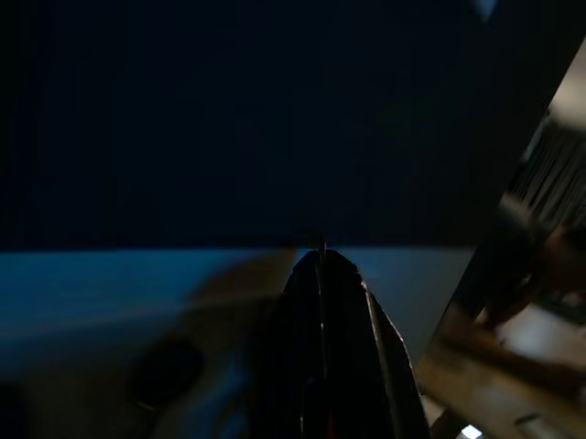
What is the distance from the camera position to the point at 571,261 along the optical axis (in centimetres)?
89.3

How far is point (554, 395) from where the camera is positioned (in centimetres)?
87.2

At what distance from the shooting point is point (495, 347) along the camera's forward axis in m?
0.917

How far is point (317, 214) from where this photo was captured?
109 millimetres

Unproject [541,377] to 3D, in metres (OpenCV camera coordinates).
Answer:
(0.611, 0.386, 0.888)

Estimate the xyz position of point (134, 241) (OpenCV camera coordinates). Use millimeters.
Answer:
(-33, 4, 76)

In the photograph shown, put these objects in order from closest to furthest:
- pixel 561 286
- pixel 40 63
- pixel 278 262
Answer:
1. pixel 40 63
2. pixel 278 262
3. pixel 561 286

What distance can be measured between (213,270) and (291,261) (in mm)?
26

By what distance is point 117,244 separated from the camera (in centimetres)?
7.4

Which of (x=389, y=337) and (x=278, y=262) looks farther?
(x=278, y=262)

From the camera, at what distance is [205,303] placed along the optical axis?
0.303 feet

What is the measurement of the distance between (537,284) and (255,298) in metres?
1.026

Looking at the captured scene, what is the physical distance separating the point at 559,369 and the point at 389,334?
1.093m

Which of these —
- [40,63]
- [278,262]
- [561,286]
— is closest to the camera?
[40,63]

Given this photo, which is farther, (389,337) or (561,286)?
(561,286)

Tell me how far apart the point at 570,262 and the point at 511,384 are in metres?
0.334

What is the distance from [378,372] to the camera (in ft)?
0.219

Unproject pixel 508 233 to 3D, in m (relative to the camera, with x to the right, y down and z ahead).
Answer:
(0.543, 0.032, 0.912)

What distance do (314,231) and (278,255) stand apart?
0.014 m

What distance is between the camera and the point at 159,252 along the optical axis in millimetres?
80

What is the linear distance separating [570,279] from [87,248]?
1096mm

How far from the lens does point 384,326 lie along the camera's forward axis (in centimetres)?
7.7

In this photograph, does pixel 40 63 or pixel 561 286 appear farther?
pixel 561 286
